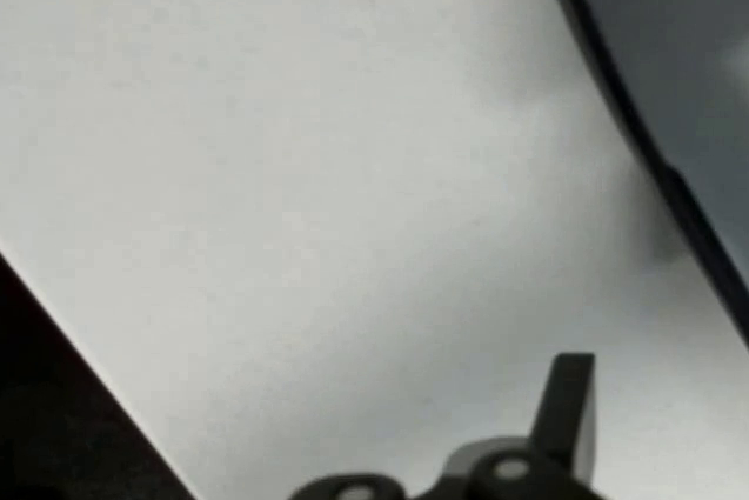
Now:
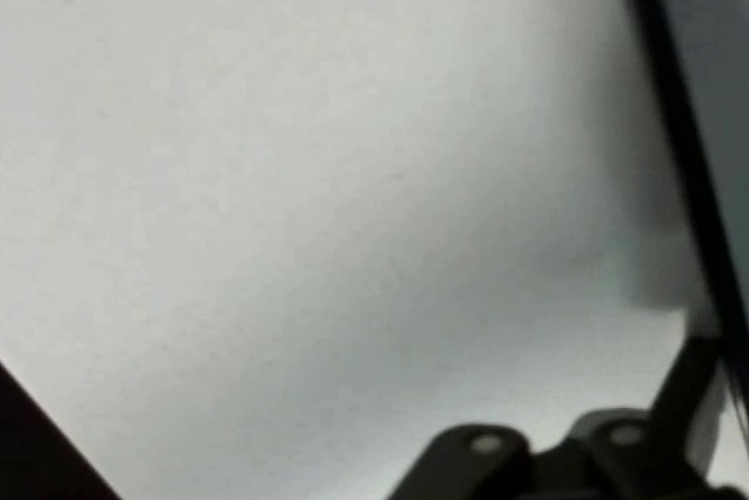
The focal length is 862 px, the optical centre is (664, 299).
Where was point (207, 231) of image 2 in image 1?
[304, 261]
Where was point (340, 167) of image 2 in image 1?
[431, 208]
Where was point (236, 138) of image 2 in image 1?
[340, 180]
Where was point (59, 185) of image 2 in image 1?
[172, 218]
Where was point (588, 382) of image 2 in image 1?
[632, 399]
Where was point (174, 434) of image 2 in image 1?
[254, 442]
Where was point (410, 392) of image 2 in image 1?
[474, 406]
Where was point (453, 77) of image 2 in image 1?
[538, 133]
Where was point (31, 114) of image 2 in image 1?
[153, 154]
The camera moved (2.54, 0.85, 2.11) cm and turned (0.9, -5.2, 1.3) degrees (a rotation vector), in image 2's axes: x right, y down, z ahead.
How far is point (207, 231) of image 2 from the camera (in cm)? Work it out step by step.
Same point in image 1: (304, 261)
Lens distortion: small
With the camera's turn undone = (304, 261) rotated by (-0.9, 5.2, -1.3) degrees = (392, 283)
Shift in x = 392 − 207 = 185 px
Pixels from centre = 392 − 664 = -272 px
Depth = (focal length × move right − pixels from centre × move ahead) ÷ shift = (862 × 2.54 − (-272) × 2.11) ÷ 185 = (2189.48 − (-573.92)) ÷ 185 = 2763.4 ÷ 185 = 14.9 cm
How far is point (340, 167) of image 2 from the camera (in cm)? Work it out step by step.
Same point in image 1: (431, 208)
Lens distortion: small
With the camera's turn undone = (431, 208) rotated by (-0.9, 5.2, -1.3) degrees = (512, 228)
Shift in x = 512 − 340 = 172 px
Pixels from centre = 512 − 664 = -152 px
Depth = (focal length × move right − pixels from centre × move ahead) ÷ shift = (862 × 2.54 − (-152) × 2.11) ÷ 172 = (2189.48 − (-320.72)) ÷ 172 = 2510.2 ÷ 172 = 14.6 cm
